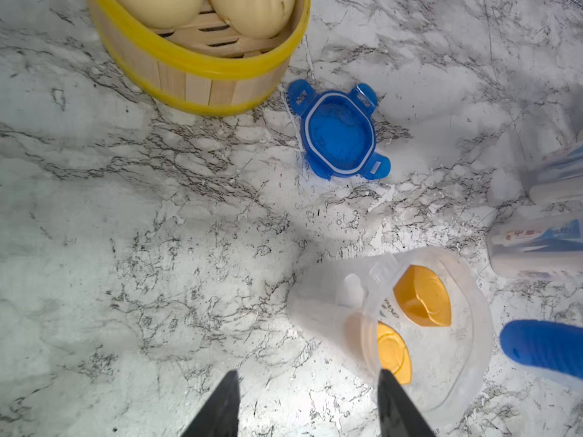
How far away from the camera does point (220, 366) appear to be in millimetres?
224

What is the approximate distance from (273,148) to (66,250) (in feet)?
0.569

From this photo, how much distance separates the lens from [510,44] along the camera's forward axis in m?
0.426

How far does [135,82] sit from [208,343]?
19.8cm

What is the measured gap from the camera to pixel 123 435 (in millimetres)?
197

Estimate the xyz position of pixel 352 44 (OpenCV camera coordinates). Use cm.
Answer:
(6.9, -18.0, 31.3)

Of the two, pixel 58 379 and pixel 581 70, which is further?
pixel 581 70

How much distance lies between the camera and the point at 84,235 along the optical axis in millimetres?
204

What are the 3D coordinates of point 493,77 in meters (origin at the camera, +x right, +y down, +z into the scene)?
(0.293, -0.191, 0.400)

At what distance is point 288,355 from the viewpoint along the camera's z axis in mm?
245

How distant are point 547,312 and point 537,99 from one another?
1.016 feet

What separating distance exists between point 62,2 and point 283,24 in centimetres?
16.4

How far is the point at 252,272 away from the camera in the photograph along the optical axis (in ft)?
0.795

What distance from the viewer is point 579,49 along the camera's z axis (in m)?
0.510

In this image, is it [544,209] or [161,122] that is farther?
[544,209]

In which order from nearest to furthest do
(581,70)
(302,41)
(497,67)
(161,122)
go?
(161,122) → (302,41) → (497,67) → (581,70)

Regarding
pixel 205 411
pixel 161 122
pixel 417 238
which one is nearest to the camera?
pixel 205 411

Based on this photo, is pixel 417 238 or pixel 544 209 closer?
pixel 417 238

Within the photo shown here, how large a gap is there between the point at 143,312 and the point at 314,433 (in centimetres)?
17.4

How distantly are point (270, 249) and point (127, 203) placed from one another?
11.6 cm

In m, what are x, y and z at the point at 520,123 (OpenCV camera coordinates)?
(0.344, -0.133, 0.411)

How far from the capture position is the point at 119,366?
20.2 centimetres

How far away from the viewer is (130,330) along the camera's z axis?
0.678ft
